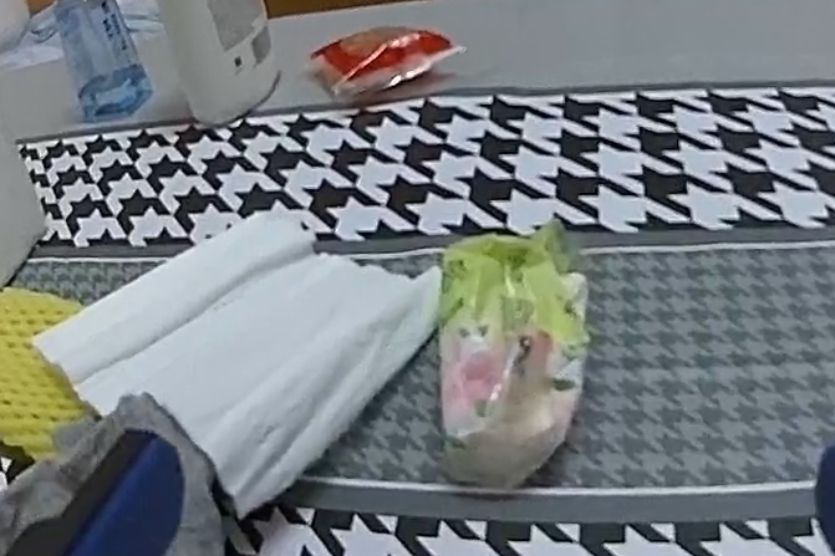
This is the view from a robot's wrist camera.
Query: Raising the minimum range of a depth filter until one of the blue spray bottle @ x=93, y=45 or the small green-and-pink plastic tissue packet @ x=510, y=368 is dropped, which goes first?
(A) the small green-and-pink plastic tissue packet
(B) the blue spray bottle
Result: (A) the small green-and-pink plastic tissue packet
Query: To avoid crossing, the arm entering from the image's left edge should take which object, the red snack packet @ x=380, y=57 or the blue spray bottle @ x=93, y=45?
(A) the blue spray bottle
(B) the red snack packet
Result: (A) the blue spray bottle
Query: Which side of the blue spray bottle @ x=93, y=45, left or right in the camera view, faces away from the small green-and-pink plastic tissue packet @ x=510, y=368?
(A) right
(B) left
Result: (B) left
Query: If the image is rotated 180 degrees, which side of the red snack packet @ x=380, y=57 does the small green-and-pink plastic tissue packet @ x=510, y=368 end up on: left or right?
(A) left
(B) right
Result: (A) left
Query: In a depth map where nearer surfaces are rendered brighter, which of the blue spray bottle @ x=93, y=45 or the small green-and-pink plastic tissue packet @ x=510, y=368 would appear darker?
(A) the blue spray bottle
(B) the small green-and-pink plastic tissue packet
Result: (A) the blue spray bottle
